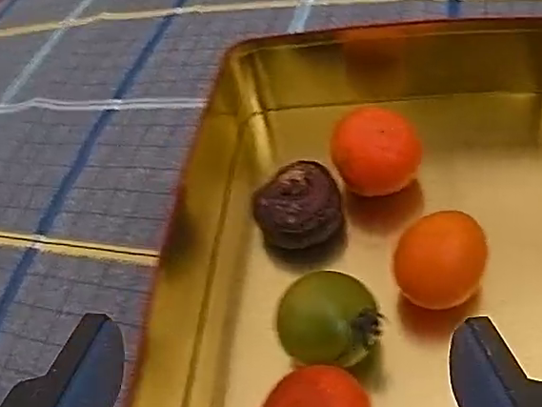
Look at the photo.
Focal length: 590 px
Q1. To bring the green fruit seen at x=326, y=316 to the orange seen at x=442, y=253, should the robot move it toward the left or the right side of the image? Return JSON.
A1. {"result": "right"}

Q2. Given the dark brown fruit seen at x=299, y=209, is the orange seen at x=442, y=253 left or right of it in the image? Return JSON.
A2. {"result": "right"}

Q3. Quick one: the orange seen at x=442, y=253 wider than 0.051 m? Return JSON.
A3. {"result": false}

